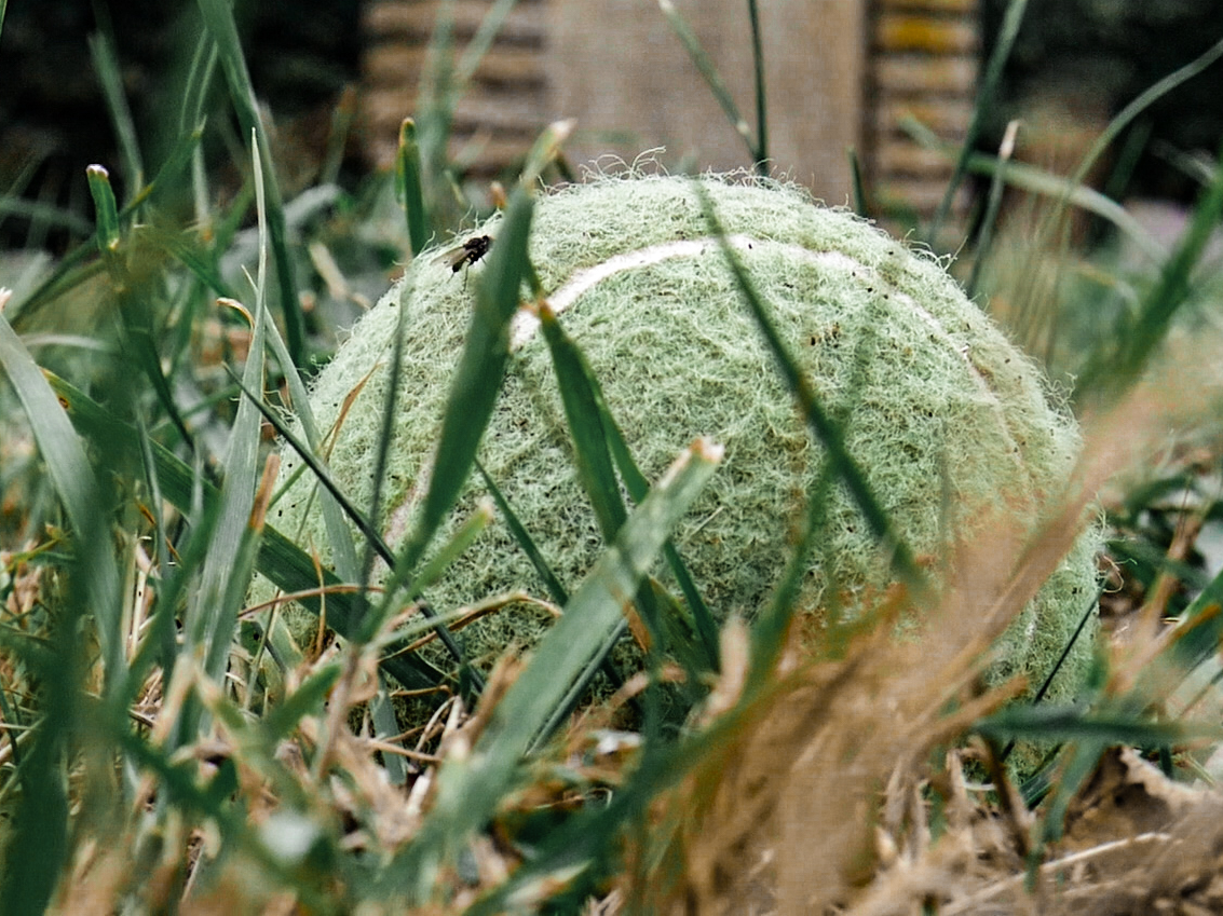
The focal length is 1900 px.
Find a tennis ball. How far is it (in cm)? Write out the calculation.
Position in the image: (719, 387)
Opposite edges: (321, 376), (1073, 432)
Size in pixels = √((1073 - 321)² + (432 - 376)²) = 754 px
True size ≈ 6.2 cm
Depth = focal length · true size / size in pixels = 1900 · 6.2 / 754 = 15.6 cm
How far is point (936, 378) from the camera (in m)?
0.158
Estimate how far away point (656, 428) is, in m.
0.148
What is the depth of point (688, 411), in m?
0.149
